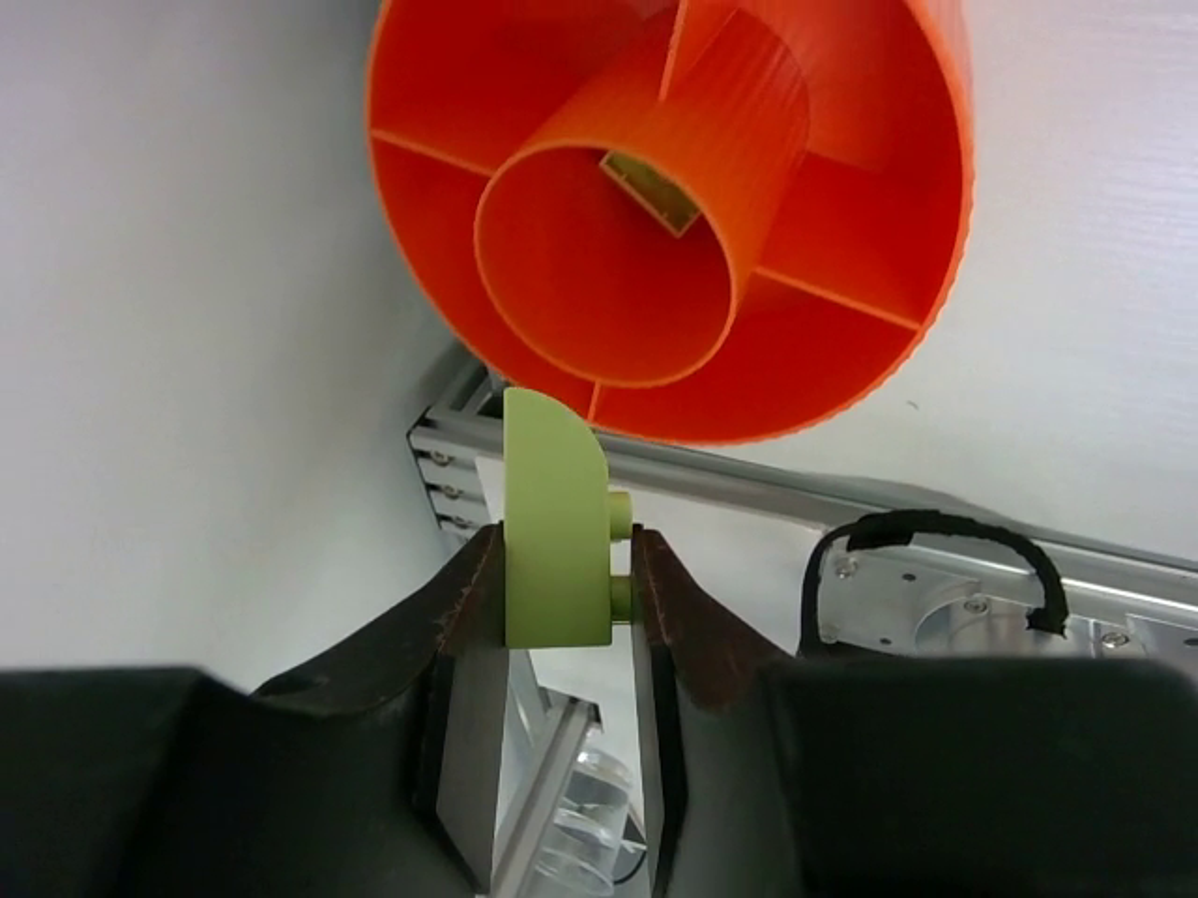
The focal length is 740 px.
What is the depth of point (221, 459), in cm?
32.2
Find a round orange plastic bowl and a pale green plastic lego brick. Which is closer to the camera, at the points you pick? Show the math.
Round orange plastic bowl: at (841, 227), depth ~ 19.1 cm
Pale green plastic lego brick: at (549, 534), depth ~ 13.3 cm
Depths: 13.3 < 19.1
Closer: pale green plastic lego brick
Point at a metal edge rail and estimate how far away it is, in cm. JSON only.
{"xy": [787, 481], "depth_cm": 35.5}
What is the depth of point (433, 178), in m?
0.207
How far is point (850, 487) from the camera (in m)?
0.343
